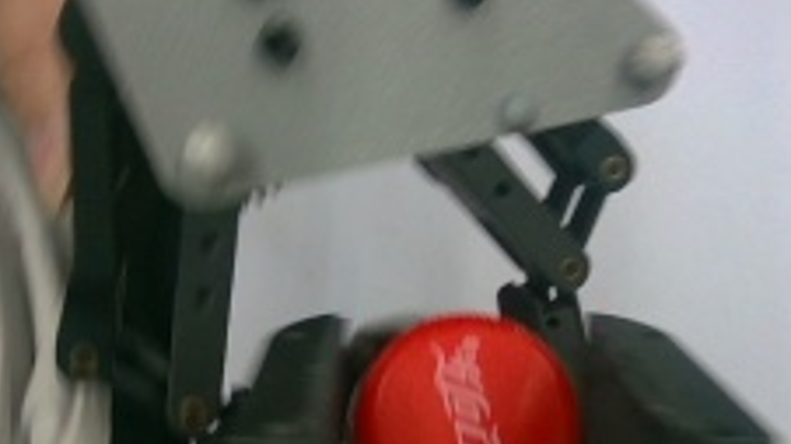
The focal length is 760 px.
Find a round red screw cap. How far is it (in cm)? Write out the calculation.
Pixel: (460, 428)
Edges: (355, 433), (579, 433)
Size in the image = 579 − 355 = 224 px
True size ≈ 2.9 cm
Distance from the camera = focal length × true size / size in the image = 760 × 2.9 / 224 = 9.8 cm
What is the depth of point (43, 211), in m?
0.34
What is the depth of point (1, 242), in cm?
32.1
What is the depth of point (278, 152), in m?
0.11
